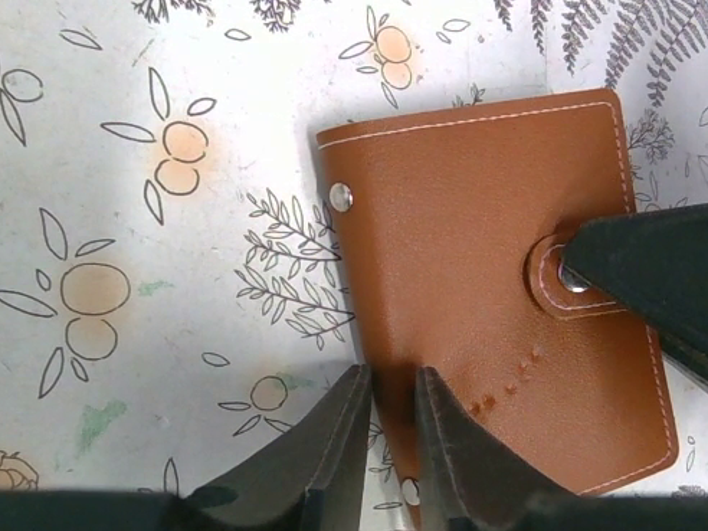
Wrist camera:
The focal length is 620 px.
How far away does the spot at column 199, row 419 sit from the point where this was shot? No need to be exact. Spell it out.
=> fourteen centimetres
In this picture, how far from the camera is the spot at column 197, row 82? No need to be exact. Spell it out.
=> fourteen centimetres
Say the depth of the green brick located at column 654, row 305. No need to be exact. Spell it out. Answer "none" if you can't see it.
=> none
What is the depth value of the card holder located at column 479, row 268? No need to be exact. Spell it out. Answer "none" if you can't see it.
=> fifteen centimetres
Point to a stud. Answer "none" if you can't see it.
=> column 340, row 197
